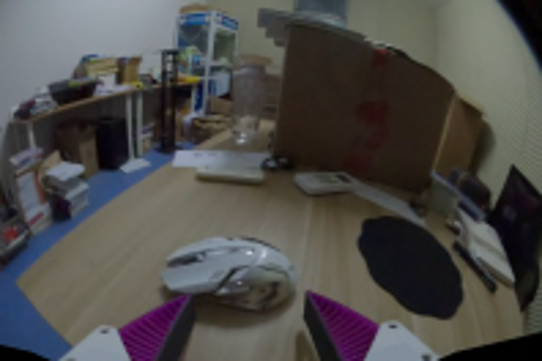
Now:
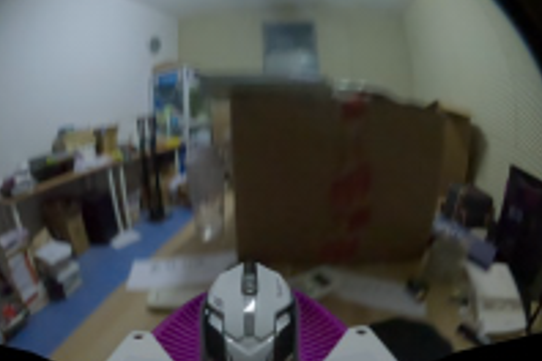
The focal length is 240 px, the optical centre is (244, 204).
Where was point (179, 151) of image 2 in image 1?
[197, 88]
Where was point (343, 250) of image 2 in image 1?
[360, 164]
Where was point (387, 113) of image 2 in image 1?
[406, 66]
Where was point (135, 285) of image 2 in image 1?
[180, 164]
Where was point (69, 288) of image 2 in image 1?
[75, 207]
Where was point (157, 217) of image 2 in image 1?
[168, 148]
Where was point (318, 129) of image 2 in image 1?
[353, 64]
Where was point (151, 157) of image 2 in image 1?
[171, 90]
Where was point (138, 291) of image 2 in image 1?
[184, 167]
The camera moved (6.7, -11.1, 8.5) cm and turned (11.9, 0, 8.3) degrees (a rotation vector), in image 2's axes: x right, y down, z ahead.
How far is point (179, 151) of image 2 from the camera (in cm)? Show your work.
Same point in image 1: (197, 88)
Lens distortion: too large to triangulate
Depth ~ 303.2 cm
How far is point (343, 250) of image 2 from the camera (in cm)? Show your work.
Same point in image 1: (360, 164)
Lens distortion: too large to triangulate
Depth ~ 42.0 cm
